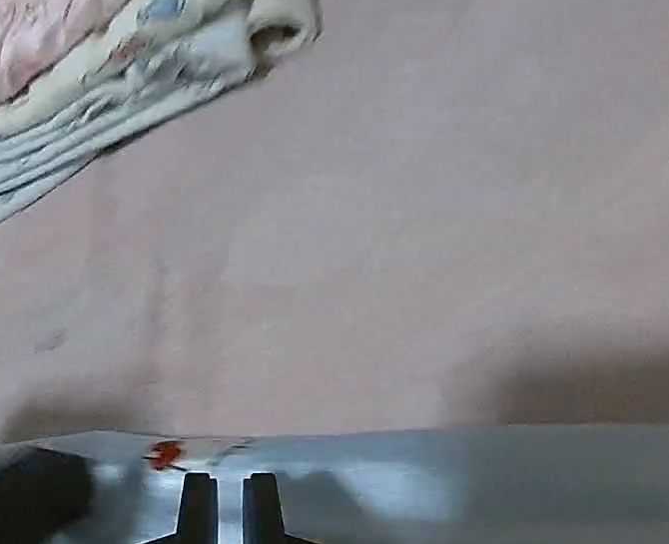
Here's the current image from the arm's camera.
Query: Estimate the extra distance from the camera to the surface at <116, 26> compared with the surface at <422, 346>.
(A) 13 centimeters (B) 6 centimeters
Result: A
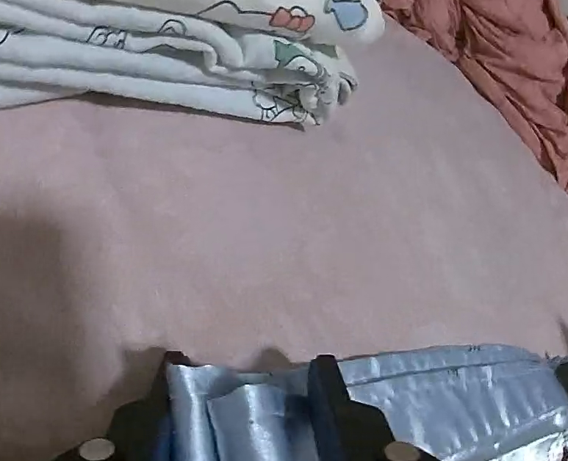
Query: Estimate the extra distance from the camera to the surface at <322, 204> compared with the surface at <126, 321>.
(A) 18 centimeters (B) 9 centimeters (C) 68 centimeters (D) 35 centimeters
Result: B
